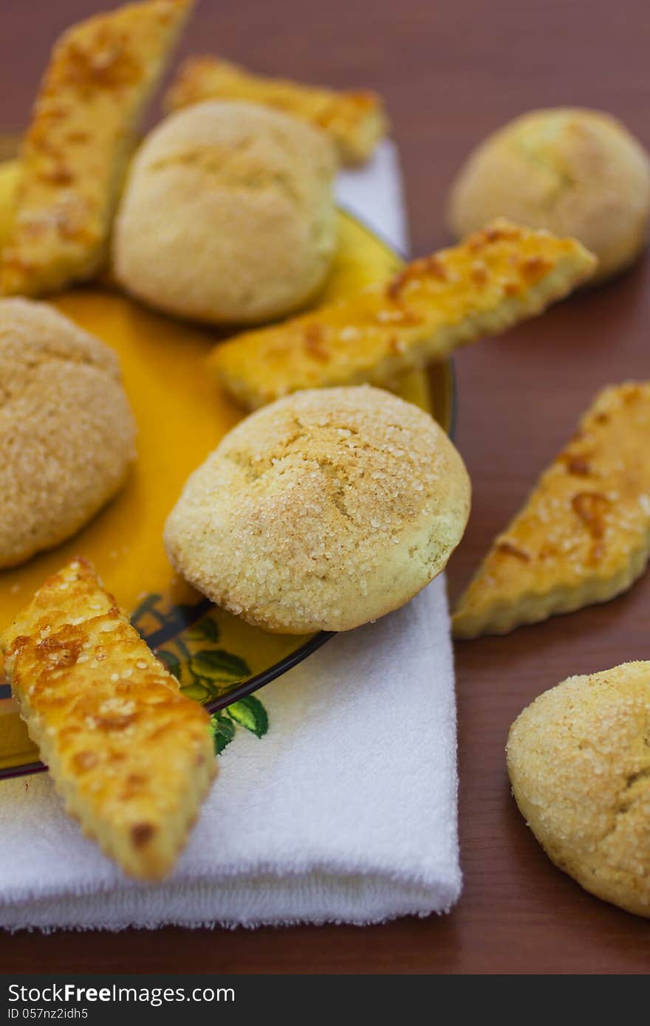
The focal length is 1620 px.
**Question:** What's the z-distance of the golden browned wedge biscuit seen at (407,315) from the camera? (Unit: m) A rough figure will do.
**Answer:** 0.37 meters.

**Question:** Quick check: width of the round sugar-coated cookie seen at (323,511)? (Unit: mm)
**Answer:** 61 millimeters.

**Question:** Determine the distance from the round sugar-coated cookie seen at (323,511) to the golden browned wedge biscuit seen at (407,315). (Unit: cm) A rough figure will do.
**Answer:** 7 centimeters.

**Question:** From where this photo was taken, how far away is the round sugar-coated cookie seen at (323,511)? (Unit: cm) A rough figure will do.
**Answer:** 32 centimeters.

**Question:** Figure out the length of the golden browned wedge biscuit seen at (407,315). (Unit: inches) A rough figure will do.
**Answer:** 3 inches.

